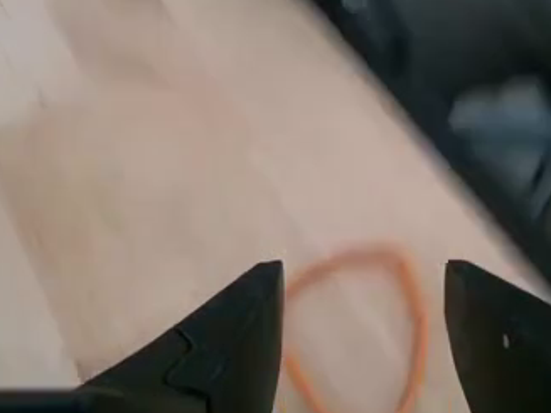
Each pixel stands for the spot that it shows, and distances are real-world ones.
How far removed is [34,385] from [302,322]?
0.278 feet

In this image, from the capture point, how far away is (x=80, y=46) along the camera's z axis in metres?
0.23

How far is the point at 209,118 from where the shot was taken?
0.22m

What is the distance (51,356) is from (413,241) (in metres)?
0.13

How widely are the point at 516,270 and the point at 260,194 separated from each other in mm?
99

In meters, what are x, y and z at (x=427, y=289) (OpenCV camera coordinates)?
(0.054, 0.029, 0.191)

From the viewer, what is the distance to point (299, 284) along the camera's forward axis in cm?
19.1

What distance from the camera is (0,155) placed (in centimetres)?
21.0

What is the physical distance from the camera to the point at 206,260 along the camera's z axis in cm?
19.4

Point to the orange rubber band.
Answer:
(356, 337)

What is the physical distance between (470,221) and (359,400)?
3.14 inches

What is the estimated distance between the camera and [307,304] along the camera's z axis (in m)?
0.19

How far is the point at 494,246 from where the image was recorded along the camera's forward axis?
0.20 m

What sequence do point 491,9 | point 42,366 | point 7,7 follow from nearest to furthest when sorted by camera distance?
point 42,366
point 7,7
point 491,9

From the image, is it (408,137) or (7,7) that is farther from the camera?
(7,7)

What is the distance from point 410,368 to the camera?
17.8cm

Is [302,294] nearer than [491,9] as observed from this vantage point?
Yes

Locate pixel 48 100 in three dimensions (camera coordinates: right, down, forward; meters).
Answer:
(-0.089, -0.042, 0.222)
